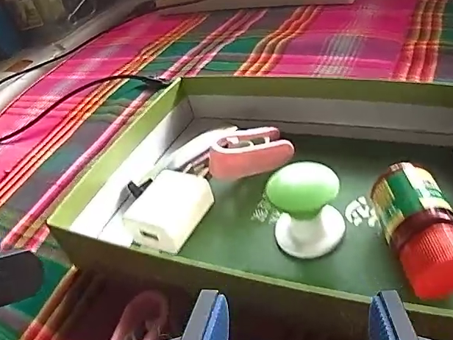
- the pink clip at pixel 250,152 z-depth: 24.2 centimetres
